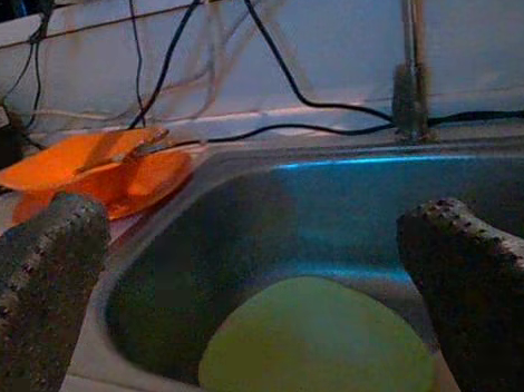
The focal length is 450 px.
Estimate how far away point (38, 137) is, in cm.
82.4
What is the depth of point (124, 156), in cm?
48.7
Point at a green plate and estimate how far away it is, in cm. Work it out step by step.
Pixel: (319, 350)
Opposite edges: (222, 324), (433, 372)
Span in pixels = √((433 - 222)² + (372 - 324)²) = 216 px
True span ≈ 22.7 cm
Distance = focal length × true span / span in pixels = 450 × 22.7 / 216 = 47.3 cm
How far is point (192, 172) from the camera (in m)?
0.578
